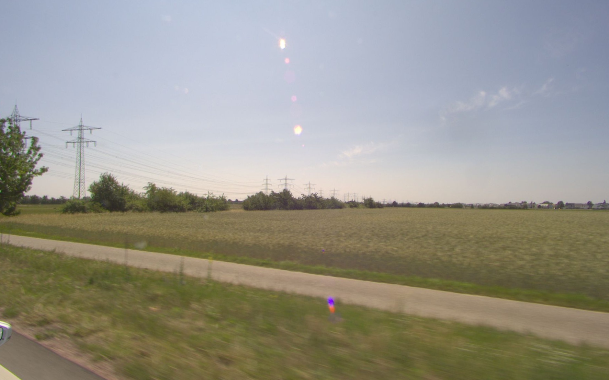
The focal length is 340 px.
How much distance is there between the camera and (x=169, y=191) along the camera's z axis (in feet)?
171

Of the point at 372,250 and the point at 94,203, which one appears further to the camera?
the point at 94,203

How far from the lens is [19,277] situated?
265 inches

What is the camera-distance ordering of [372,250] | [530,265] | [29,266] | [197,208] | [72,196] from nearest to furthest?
[29,266]
[530,265]
[372,250]
[72,196]
[197,208]

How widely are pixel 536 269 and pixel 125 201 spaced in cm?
5084

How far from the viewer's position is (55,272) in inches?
294

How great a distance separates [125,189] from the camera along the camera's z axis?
49629mm

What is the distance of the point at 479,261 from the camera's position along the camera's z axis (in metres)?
10.3

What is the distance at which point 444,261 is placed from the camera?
10.9 metres

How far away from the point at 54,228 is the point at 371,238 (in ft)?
81.7

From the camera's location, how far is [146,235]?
20.1 meters

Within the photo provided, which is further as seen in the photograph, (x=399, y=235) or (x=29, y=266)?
(x=399, y=235)

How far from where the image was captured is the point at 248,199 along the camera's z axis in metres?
71.2

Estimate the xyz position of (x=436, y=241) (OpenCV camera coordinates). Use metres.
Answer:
(6.04, 2.25, 15.25)

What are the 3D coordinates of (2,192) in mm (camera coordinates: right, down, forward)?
(-14280, 102, 16230)

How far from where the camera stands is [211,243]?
55.8 feet

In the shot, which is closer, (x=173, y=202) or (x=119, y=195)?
(x=119, y=195)

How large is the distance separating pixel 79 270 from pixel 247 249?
8.38 metres

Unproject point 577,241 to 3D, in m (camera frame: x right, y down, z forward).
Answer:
(12.72, 2.30, 15.46)

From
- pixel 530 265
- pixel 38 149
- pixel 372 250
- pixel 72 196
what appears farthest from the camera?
pixel 72 196

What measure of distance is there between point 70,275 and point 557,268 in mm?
12853

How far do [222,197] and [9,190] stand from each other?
57.6 metres

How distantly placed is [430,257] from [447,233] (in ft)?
25.6
